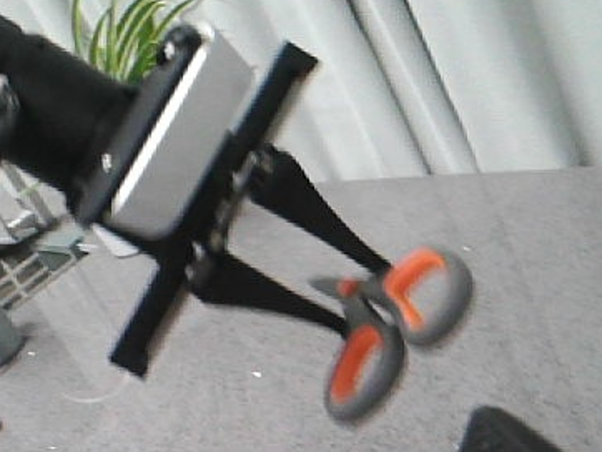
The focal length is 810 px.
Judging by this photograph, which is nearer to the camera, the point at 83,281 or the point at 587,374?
the point at 587,374

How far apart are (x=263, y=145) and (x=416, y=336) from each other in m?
0.11

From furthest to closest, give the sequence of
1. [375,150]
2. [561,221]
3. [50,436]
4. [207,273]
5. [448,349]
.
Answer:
[375,150] > [50,436] > [561,221] > [448,349] > [207,273]

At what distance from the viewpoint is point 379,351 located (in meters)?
0.33

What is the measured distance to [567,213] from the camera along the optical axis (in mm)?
746

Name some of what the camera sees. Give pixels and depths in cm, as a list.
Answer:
- scissors [386, 323]: 34.0 cm

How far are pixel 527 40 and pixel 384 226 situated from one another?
0.23m

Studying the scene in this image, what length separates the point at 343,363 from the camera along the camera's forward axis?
1.165 ft

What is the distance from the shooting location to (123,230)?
288mm

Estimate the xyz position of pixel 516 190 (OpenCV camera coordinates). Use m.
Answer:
(0.212, -0.035, 0.834)

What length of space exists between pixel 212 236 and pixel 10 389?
0.73 m

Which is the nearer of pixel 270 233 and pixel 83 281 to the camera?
pixel 270 233

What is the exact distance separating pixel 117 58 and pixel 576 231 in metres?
0.71

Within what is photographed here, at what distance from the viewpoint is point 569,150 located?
83.9 cm

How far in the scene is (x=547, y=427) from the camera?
0.52 meters

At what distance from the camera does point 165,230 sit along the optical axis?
0.951 feet

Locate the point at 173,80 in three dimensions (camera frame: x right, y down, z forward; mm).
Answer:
(-45, -51, 286)

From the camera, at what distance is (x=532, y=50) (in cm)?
80.7
